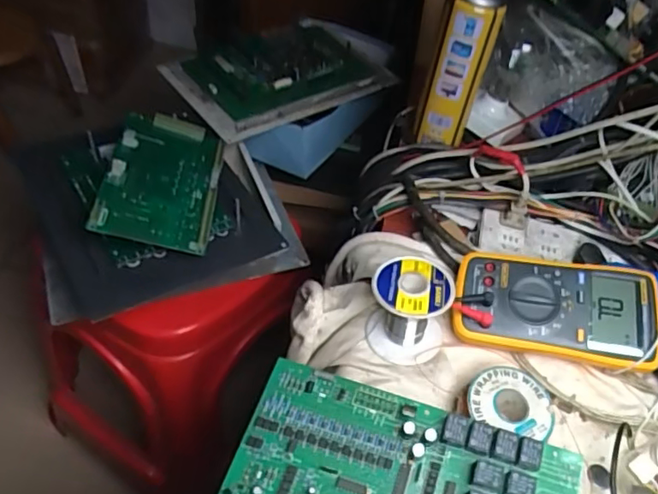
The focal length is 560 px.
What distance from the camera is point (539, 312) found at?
1.484 feet

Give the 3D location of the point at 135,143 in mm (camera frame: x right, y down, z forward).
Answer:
(-226, -125, 722)

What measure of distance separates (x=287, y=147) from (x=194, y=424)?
1.374 feet

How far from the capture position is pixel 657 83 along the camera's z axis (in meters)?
0.638

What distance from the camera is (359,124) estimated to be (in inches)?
36.72

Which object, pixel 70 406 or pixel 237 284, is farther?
pixel 70 406

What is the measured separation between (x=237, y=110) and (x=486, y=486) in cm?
62.0

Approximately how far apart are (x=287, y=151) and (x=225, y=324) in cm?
26.1

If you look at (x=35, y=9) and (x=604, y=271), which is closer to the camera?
(x=604, y=271)

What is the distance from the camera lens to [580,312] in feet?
1.482

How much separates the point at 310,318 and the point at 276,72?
19.15 inches

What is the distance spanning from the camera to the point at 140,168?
70.4 cm

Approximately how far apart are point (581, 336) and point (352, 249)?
0.235 meters

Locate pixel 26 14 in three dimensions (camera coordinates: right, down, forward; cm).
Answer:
(-68.3, -53.6, 142.5)

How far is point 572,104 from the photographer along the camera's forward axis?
63.7cm

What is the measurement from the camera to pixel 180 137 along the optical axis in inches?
29.54

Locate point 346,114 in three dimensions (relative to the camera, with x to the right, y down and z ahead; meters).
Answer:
(0.030, -0.206, 0.873)

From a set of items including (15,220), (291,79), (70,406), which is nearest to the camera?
(291,79)

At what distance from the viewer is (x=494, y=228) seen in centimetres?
56.7

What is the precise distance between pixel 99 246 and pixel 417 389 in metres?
0.415

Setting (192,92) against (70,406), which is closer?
(192,92)

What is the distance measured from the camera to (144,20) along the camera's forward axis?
1.762 metres

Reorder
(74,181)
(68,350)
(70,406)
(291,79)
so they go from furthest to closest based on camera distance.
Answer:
(68,350) > (70,406) > (291,79) > (74,181)
